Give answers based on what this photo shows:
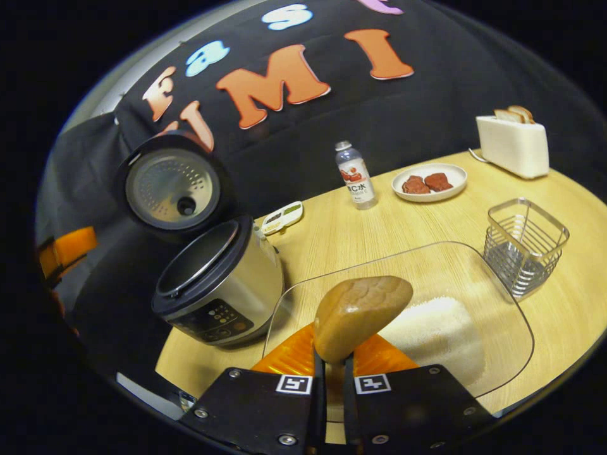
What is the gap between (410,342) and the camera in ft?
0.567

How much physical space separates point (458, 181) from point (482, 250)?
25.5 centimetres

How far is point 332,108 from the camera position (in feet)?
1.844

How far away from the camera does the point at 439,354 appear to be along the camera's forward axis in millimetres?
138

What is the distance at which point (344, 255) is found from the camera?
376 mm

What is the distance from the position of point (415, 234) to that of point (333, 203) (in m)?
0.322

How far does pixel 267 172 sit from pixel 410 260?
637mm

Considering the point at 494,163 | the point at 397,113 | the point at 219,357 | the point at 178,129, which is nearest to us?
the point at 219,357

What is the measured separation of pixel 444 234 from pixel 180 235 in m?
0.536

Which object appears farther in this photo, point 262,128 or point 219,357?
point 262,128

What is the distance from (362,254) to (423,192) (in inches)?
8.82

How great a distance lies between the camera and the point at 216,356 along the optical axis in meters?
0.299

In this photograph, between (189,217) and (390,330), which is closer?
(390,330)

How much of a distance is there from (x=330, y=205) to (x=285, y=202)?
262 millimetres

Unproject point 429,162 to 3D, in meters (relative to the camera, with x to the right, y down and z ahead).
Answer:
(0.417, -0.259, 0.563)

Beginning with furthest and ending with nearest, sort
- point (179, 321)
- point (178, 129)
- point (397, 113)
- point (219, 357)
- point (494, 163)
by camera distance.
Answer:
point (178, 129)
point (397, 113)
point (494, 163)
point (219, 357)
point (179, 321)

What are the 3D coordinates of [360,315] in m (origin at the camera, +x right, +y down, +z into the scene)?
(0.021, 0.040, 0.071)

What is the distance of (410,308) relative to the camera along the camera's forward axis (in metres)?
0.213

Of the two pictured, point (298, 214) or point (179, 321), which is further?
point (298, 214)

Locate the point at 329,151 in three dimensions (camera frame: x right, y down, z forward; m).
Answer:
(0.085, -0.299, 0.661)

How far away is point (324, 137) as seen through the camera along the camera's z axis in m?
0.634

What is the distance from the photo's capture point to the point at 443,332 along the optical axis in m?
0.159

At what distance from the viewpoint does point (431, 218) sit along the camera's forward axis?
0.336 m
